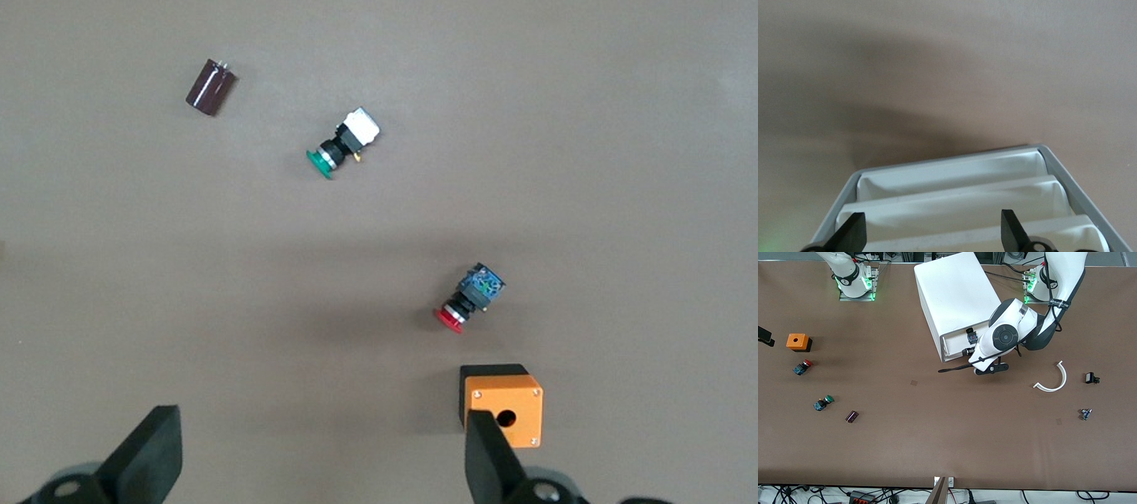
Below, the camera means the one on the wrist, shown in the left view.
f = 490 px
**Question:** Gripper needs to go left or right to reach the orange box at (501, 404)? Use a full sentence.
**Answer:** Relative to the end effector, the orange box at (501, 404) falls on the right.

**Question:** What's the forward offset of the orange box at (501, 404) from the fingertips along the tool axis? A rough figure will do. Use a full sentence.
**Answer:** The approach depth from the fingertips to the orange box at (501, 404) is about 14 in.

